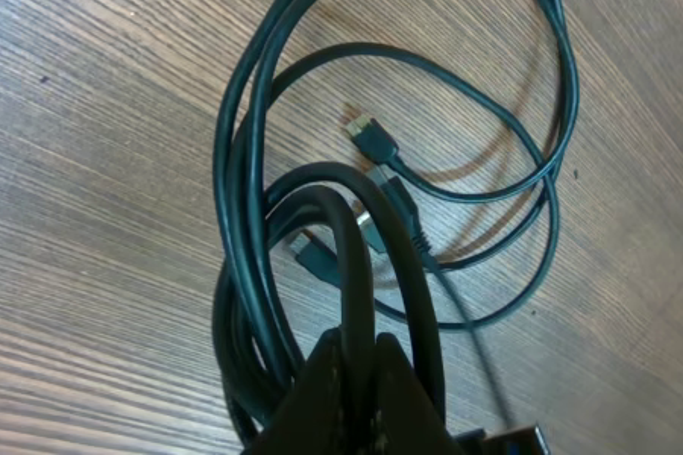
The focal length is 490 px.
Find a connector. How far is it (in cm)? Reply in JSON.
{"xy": [377, 144], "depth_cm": 25.0}
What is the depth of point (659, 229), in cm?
37.2
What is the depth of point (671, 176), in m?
0.36
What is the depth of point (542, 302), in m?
0.34
